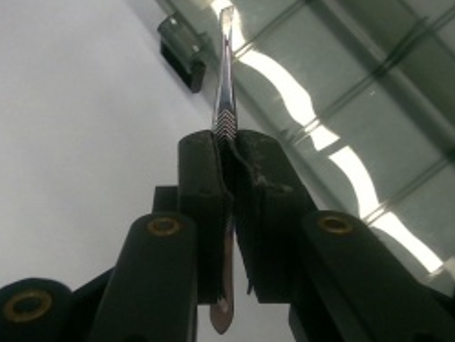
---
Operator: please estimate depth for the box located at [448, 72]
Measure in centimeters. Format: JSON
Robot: {"estimate_cm": 18.1}
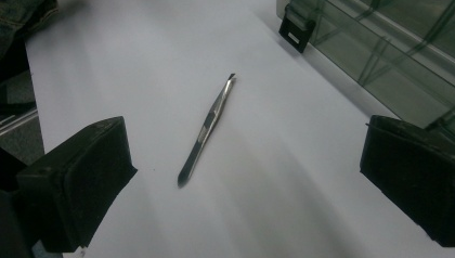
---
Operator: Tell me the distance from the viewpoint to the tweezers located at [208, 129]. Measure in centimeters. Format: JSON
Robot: {"estimate_cm": 16.1}
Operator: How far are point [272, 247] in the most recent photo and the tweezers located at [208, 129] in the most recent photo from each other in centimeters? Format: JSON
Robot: {"estimate_cm": 8.1}
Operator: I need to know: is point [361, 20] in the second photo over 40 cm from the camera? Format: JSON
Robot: {"estimate": false}
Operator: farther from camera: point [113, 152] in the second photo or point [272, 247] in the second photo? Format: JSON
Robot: {"estimate": "point [272, 247] in the second photo"}
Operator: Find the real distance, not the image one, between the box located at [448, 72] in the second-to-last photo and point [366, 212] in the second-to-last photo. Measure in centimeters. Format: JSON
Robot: {"estimate_cm": 7.1}
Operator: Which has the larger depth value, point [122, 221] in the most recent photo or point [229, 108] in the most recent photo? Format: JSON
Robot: {"estimate": "point [229, 108] in the most recent photo"}
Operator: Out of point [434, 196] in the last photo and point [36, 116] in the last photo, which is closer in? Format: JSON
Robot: {"estimate": "point [434, 196] in the last photo"}
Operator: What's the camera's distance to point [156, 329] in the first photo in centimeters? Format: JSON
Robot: {"estimate_cm": 5.2}
